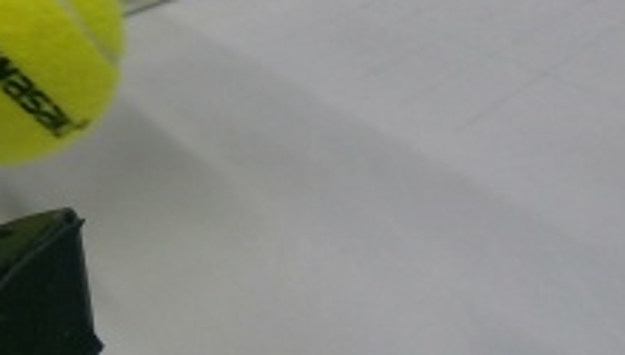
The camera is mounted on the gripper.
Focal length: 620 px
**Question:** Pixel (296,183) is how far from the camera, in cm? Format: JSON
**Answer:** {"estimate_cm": 23.7}

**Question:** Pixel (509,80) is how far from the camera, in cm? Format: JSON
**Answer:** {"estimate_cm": 29.7}

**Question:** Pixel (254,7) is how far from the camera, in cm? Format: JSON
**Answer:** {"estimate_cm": 37.1}

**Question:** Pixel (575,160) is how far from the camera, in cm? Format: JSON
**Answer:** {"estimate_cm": 24.6}

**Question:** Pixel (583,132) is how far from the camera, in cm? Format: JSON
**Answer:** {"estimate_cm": 26.2}

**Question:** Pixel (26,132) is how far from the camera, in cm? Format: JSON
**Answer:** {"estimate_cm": 15.3}

